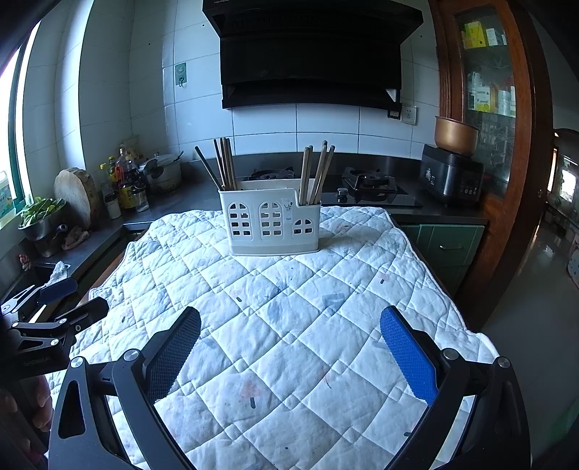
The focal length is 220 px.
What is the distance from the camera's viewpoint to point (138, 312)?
0.320 metres

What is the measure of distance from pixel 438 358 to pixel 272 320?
27.6cm

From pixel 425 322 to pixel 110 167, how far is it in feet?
4.192

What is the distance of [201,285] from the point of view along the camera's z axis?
386 mm

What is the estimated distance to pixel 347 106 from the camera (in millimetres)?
954

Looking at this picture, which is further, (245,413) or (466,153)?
(466,153)

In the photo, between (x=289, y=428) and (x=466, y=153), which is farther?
(x=466, y=153)

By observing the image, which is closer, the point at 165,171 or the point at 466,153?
the point at 466,153

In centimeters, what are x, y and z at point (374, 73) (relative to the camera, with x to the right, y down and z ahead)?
(41.5, -83.9, 77.6)

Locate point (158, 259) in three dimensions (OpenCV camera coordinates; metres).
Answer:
(-0.305, 0.031, 0.460)

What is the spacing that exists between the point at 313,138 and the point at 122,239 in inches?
40.02

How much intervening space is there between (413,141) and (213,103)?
1118 millimetres

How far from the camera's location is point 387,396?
0.662 ft

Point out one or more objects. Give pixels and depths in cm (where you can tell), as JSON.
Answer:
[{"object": "white plastic utensil holder", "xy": [271, 221], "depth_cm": 42.5}, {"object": "wooden cabinet", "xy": [507, 109]}, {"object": "quilted white cloth", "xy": [290, 307], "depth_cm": 34.0}, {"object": "gas hob", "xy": [369, 183], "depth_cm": 87.5}, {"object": "rice cooker", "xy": [452, 174], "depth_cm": 68.5}, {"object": "pot", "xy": [163, 175], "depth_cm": 93.2}]

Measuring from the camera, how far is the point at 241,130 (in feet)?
3.382

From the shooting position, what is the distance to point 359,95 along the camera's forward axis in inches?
34.11

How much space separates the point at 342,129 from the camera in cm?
102.4

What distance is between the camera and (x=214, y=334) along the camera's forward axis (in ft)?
0.967
